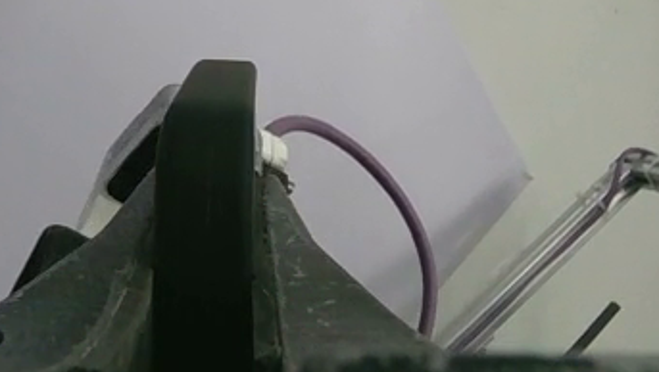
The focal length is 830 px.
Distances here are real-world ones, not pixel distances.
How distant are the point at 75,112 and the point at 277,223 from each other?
694 millimetres

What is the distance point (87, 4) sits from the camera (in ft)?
2.483

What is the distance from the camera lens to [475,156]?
1047 mm

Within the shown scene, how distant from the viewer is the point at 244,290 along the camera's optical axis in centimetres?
10.0

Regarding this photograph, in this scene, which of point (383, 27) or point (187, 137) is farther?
point (383, 27)

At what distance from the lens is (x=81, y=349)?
7.2 cm

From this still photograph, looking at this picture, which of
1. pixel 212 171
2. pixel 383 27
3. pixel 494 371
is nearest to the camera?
pixel 494 371

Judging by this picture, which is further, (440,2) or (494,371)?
(440,2)

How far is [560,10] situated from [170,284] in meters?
1.114

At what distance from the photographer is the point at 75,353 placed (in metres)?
0.071

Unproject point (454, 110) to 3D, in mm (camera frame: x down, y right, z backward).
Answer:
(-94, 148, -1017)

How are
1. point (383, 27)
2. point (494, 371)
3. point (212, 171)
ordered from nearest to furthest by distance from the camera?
point (494, 371)
point (212, 171)
point (383, 27)

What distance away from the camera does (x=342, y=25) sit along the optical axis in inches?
35.55

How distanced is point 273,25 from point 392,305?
0.369m

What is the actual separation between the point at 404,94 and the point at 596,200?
25.7 centimetres

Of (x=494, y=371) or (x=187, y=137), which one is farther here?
(x=187, y=137)

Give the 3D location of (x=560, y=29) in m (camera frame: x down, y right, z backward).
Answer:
(-0.214, 0.310, -1.139)

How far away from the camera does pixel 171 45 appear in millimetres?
802

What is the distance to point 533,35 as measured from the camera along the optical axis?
111.9 cm

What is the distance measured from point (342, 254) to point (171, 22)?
337mm

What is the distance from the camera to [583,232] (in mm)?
1002

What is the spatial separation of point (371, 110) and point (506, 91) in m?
0.245

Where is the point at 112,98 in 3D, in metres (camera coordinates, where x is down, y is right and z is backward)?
(-0.084, -0.210, -0.780)
